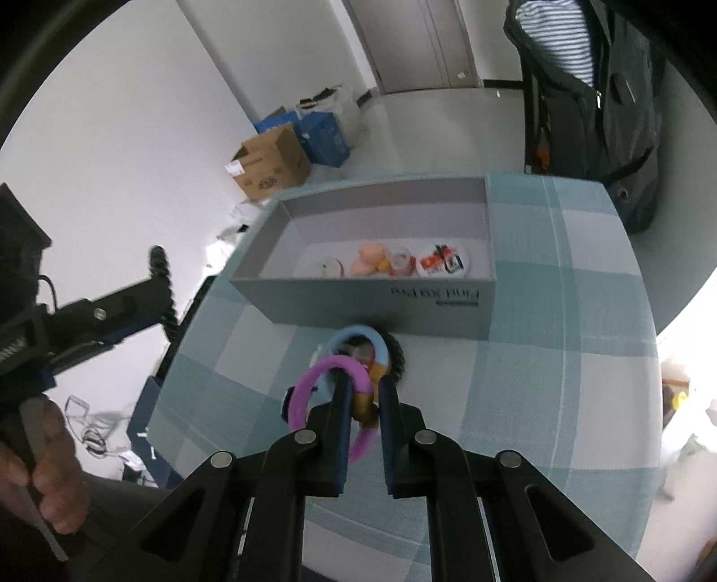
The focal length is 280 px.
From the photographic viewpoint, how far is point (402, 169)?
1.064 m

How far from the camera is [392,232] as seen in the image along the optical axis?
237 millimetres

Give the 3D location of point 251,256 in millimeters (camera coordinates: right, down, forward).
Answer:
(-93, -44, 209)

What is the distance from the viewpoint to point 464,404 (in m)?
0.153

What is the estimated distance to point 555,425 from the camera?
12.5 cm

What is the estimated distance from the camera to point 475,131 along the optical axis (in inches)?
43.75

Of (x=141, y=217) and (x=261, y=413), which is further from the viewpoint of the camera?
(x=141, y=217)

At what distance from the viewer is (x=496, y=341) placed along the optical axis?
167mm

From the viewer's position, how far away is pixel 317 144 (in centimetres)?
105.2

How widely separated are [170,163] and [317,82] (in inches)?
45.38

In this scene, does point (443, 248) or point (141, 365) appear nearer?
point (443, 248)

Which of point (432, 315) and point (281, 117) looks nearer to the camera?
point (432, 315)

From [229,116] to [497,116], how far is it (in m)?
1.393

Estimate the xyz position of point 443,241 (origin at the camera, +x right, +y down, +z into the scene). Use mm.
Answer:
(65, -58, 222)

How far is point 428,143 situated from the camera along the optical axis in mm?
1141

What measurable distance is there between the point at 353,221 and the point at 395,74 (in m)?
2.352

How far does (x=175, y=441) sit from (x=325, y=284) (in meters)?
0.218

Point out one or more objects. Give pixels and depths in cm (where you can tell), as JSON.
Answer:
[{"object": "smooth purple bangle", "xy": [310, 384]}, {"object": "grey box", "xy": [359, 308], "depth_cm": 17.6}]
